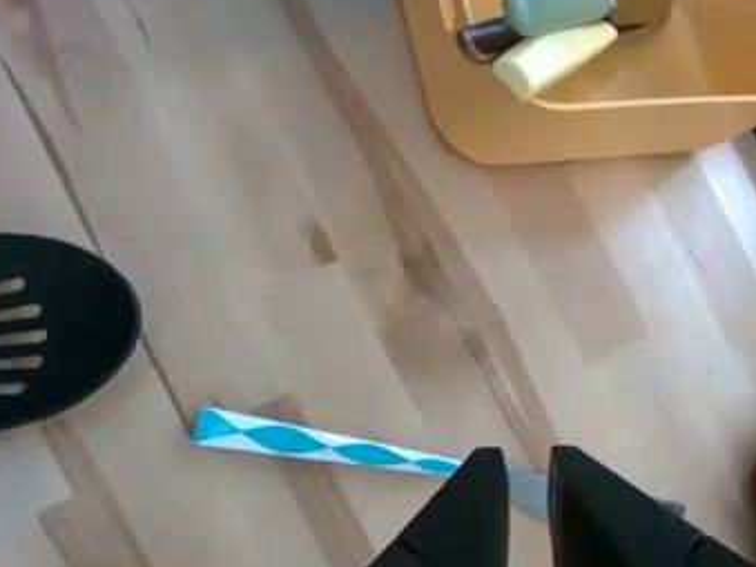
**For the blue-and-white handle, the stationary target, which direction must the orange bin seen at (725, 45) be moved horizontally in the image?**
Left.

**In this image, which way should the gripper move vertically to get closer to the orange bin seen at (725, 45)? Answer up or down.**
Up.

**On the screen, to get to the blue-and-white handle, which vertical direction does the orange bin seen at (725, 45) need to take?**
Down.

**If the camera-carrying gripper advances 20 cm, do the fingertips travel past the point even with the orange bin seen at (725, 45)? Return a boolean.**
False

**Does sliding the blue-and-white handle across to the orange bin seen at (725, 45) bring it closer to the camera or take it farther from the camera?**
Farther.

